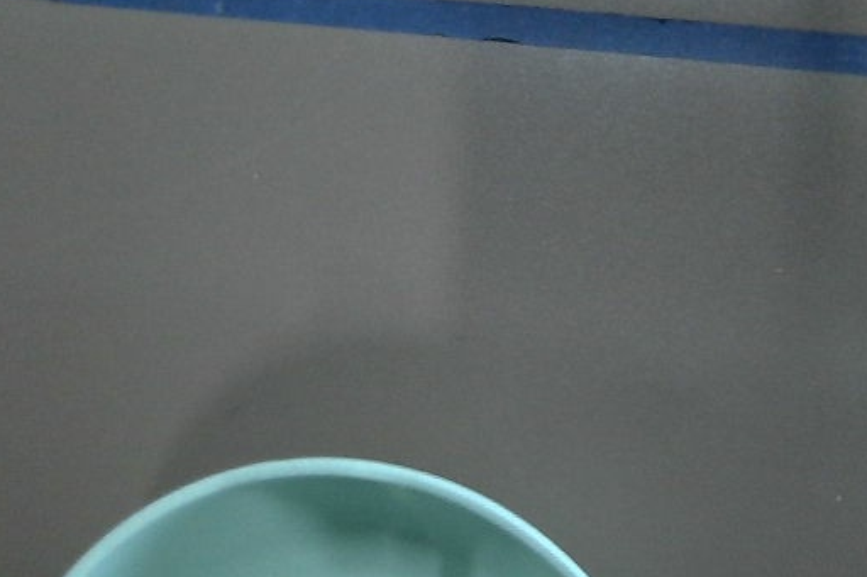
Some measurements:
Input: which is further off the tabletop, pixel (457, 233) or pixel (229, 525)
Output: Pixel (229, 525).
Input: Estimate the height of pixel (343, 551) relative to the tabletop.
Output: 0.016m.
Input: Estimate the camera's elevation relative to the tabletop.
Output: 0.200m.
